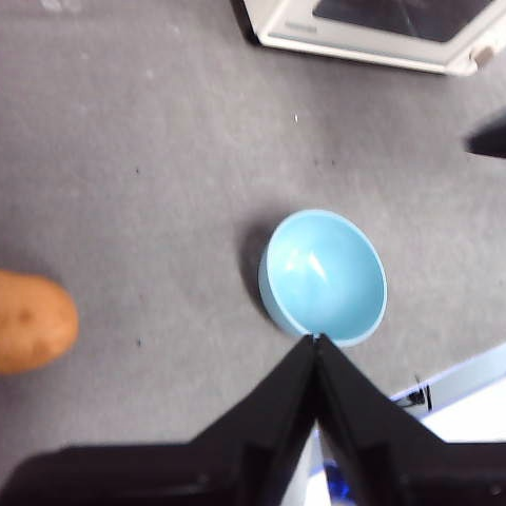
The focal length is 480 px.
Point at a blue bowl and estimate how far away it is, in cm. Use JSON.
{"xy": [322, 278], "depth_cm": 45.8}
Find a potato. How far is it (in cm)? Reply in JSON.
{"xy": [24, 316], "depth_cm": 27.4}
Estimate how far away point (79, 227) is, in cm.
36.3
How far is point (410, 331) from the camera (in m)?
0.50
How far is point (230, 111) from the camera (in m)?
0.48
